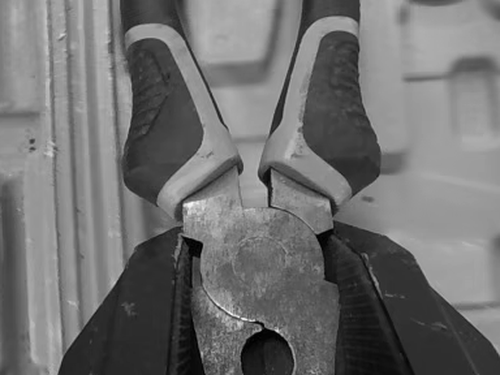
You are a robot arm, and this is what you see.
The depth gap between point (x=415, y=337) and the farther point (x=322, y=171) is 1in.
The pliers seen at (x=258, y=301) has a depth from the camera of 3in.
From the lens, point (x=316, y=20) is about 4in away.
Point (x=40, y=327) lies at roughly 5in from the camera.
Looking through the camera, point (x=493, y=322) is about 5in away.
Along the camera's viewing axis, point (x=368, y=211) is 5in out.
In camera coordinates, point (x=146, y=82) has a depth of 4in.
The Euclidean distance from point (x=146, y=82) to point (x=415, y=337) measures 3in.
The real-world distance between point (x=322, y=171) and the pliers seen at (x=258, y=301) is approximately 1in.
